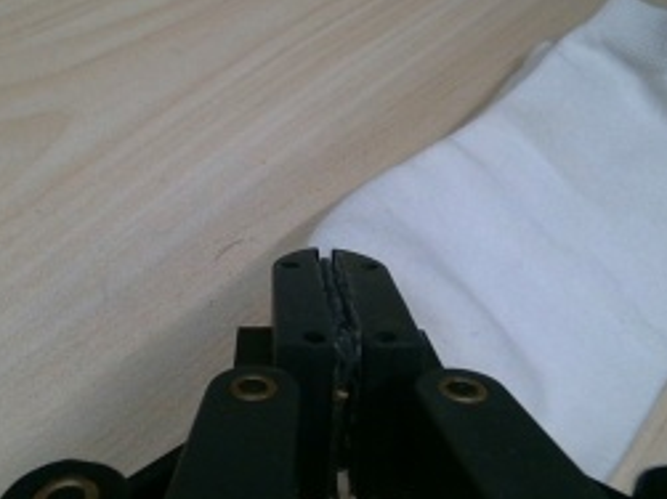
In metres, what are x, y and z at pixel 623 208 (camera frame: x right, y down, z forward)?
(0.080, -0.011, 0.169)

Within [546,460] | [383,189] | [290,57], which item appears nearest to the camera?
[546,460]

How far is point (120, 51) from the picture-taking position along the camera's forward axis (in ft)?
0.546

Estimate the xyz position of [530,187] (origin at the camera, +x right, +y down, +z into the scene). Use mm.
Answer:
(53, -17, 163)

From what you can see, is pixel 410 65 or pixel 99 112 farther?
pixel 410 65

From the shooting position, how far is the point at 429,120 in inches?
7.20

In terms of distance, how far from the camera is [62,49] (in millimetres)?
162

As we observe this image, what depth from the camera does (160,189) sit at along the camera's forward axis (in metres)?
0.148

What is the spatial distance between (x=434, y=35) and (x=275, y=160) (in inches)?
3.18

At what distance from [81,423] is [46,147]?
0.242ft

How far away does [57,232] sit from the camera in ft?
0.444

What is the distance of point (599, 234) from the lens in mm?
161

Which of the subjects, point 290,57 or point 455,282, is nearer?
point 455,282

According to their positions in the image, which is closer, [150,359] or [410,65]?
[150,359]

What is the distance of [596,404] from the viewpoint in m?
0.123

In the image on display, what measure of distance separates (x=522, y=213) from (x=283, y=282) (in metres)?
0.085

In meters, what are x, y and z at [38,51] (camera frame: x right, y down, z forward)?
(-0.085, -0.057, 0.159)

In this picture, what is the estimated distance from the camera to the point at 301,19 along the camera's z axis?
19.1 cm

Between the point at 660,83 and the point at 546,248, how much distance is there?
0.237ft

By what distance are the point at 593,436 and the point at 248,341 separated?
0.075 metres

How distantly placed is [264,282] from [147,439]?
0.152 ft

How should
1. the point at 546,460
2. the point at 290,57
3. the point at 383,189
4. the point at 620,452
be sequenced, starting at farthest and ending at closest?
1. the point at 290,57
2. the point at 383,189
3. the point at 620,452
4. the point at 546,460

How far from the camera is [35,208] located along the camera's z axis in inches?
5.39
